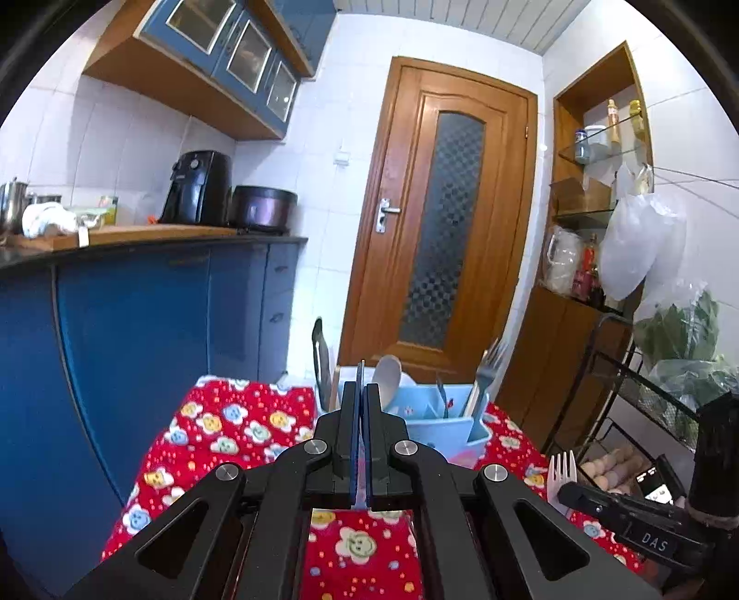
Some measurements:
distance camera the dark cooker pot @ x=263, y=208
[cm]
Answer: 110.9 cm
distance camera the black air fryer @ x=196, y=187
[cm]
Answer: 76.3 cm
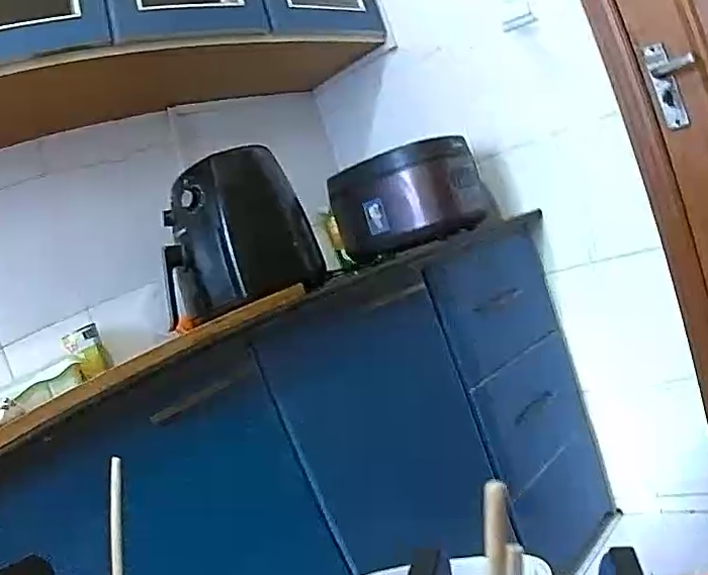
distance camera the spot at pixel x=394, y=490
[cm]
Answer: 92.4 cm
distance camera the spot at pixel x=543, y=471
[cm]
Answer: 119.9 cm
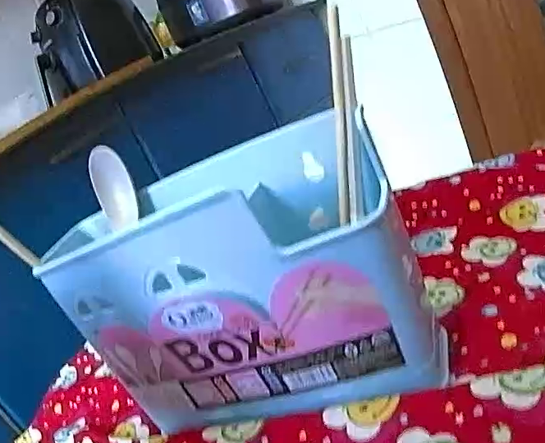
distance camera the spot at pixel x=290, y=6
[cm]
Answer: 134.8 cm
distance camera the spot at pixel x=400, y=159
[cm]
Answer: 152.5 cm
